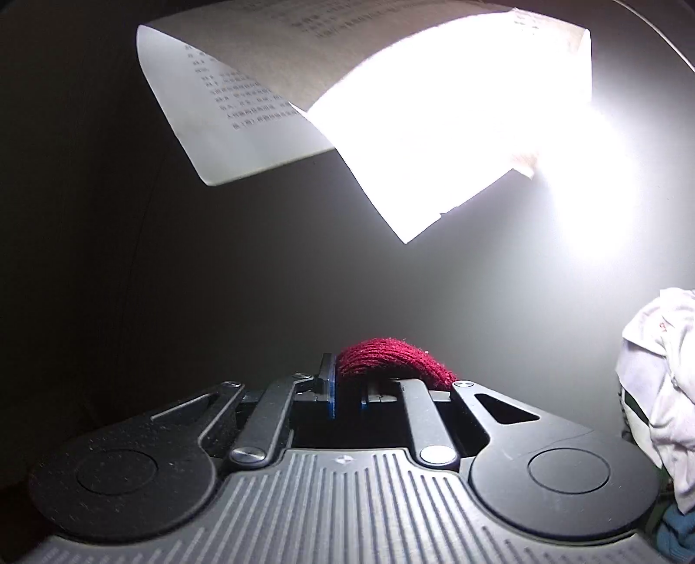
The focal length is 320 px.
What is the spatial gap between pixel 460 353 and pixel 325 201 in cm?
36.5

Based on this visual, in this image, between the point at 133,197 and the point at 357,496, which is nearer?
the point at 357,496

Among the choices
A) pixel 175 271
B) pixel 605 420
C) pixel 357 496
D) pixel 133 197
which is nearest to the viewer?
pixel 357 496

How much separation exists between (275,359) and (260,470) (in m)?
0.683

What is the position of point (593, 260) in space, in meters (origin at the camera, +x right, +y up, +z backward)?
(0.393, 0.036, -0.404)

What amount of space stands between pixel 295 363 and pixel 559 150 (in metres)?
0.654

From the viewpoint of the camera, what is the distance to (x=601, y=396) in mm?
425

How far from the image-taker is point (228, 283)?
0.709 m

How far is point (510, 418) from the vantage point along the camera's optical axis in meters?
0.073

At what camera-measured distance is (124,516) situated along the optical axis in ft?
0.109

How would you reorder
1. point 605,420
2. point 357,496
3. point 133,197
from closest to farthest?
point 357,496 → point 605,420 → point 133,197

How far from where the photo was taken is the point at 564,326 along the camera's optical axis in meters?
0.447

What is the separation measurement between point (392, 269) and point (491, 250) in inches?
6.87

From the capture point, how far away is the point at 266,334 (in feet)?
2.305

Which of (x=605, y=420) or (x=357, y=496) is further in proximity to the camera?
(x=605, y=420)

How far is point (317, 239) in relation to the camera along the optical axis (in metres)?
0.605

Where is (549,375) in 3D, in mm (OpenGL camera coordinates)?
(359, -162, -472)

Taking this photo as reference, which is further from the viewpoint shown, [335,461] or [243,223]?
[243,223]

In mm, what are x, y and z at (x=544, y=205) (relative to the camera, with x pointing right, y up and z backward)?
(309, 120, -426)

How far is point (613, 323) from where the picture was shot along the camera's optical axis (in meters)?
0.391

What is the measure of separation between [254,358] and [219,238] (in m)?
0.289

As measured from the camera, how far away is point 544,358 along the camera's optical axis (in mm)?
472

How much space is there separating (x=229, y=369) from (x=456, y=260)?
0.591 meters
